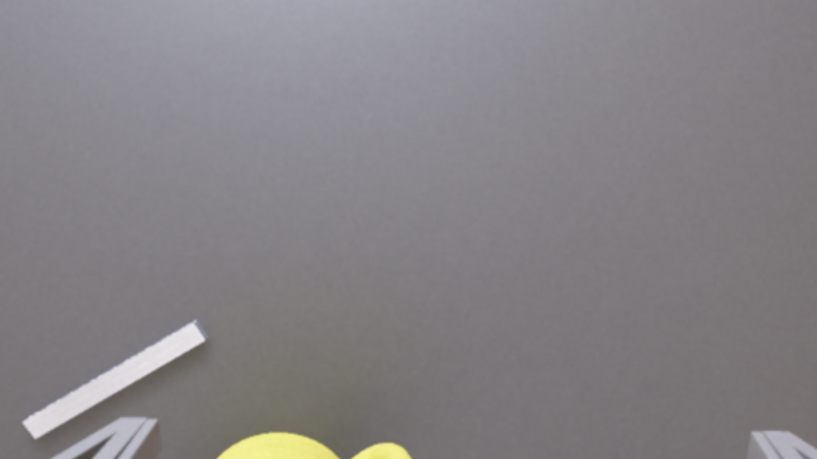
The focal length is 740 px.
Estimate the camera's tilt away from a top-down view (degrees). 8 deg
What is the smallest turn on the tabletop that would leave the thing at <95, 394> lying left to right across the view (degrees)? 30 deg
